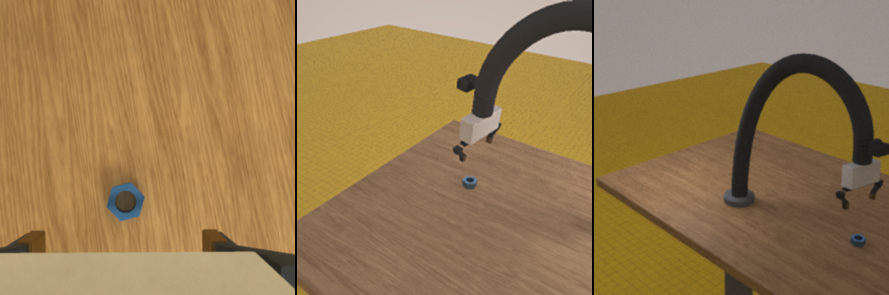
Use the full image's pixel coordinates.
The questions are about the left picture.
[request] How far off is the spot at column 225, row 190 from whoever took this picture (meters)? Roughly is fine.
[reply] 0.25 meters
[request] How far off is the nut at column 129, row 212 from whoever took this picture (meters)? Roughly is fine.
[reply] 0.22 meters
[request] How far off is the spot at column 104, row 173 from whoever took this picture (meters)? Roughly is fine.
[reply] 0.24 meters
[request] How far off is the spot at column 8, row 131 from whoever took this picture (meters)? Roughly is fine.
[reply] 0.24 meters
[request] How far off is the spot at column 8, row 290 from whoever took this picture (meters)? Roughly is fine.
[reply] 0.06 meters
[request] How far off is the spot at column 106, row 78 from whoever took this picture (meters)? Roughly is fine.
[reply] 0.25 meters
